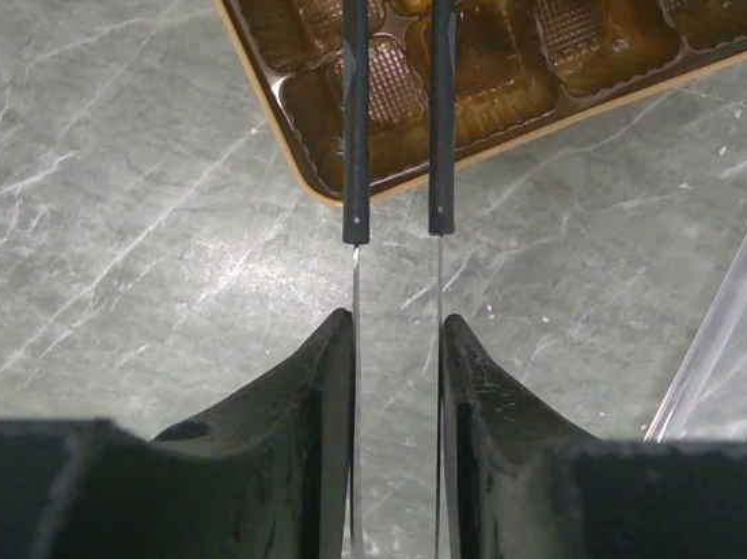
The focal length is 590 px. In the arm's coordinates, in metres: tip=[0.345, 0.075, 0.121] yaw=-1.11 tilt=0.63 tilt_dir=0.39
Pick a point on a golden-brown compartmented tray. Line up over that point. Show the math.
Golden-brown compartmented tray: at (613, 8)
Going straight down, the gripper lands at: (400, 230)
Offset right in the picture: about 0.078 m
Offset up in the picture: about 0.088 m
Picture right, in the arm's axes = (cos(yaw), sin(yaw)) = (cos(-1.11), sin(-1.11)) = (0.445, -0.896)
Picture up, in the arm's axes = (-sin(yaw), cos(yaw)) = (0.896, 0.445)
Move = offset right * picture right + offset up * picture up = 0.078 * (0.445, -0.896) + 0.088 * (0.896, 0.445) = (0.114, -0.031) m
New position = tip + move = (0.345, 0.075) + (0.114, -0.031) = (0.459, 0.044) m
Distance to move = sqrt(0.114^2 + (-0.031)^2) = 0.118 m
Lined up before the move (within 0.02 m)? 0.118 >= 0.02, so no
